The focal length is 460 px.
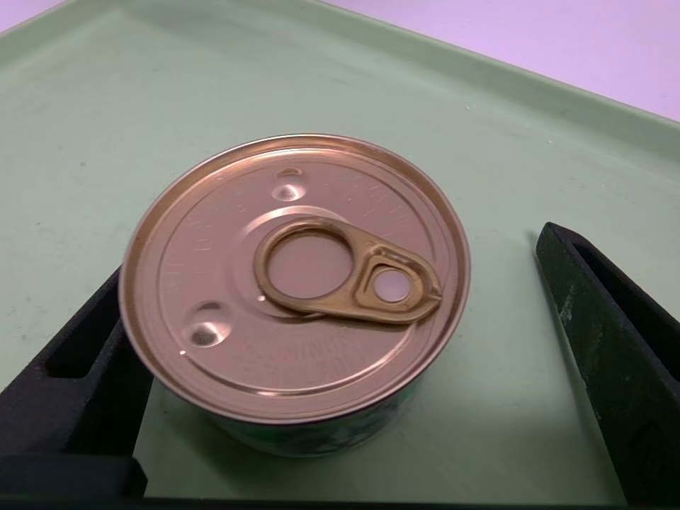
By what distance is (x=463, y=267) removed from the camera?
0.08 metres

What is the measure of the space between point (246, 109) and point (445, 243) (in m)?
0.11

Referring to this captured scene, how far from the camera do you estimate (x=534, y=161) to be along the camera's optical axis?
0.15 m

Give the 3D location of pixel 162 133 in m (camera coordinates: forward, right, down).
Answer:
(0.167, -0.066, -0.045)

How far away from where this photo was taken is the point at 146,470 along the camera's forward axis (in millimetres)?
100

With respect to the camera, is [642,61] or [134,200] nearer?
[134,200]

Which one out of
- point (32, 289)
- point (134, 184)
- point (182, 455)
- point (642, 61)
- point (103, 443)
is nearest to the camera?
point (103, 443)

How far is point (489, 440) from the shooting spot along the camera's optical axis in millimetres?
103

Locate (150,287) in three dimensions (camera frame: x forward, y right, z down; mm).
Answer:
(85, -36, 6)

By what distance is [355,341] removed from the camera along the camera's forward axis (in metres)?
0.08

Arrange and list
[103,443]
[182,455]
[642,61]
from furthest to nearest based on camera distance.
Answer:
1. [642,61]
2. [182,455]
3. [103,443]

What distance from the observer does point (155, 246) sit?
90 millimetres

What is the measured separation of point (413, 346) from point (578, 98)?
0.13 meters

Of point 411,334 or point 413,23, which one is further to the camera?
point 413,23

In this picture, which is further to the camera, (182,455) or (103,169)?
(103,169)

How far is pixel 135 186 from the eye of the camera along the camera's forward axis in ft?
0.50

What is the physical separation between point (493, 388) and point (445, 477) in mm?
24

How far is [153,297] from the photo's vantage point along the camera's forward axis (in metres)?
0.08

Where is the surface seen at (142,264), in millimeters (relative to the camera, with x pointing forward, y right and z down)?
(88, -38, 2)

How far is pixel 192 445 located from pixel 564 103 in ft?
0.53

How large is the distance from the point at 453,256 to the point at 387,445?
46 mm

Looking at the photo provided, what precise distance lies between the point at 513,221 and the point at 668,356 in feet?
0.21

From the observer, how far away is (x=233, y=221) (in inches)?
3.71
